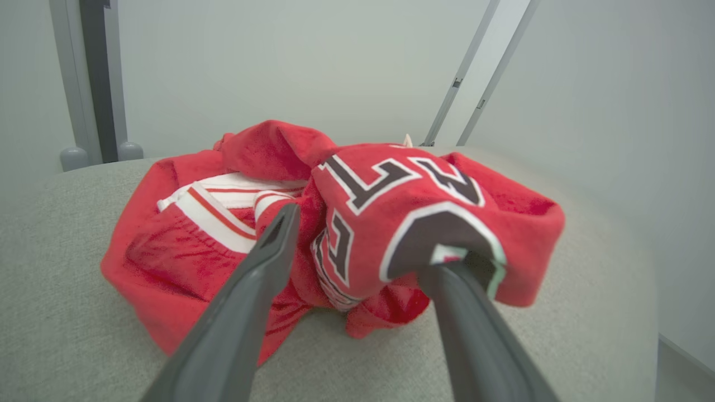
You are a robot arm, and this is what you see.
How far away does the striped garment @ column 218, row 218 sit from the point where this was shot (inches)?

Roughly 6.2 in from the viewpoint.

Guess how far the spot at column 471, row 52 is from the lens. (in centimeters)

The spot at column 471, row 52 sits about 102.9 cm away.

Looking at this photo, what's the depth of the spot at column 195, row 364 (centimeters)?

That's 5.2 cm.

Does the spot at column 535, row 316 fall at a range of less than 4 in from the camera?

No

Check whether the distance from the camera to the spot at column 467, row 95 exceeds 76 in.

No

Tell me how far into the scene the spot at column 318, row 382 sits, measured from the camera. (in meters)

I'd say 0.154 m.

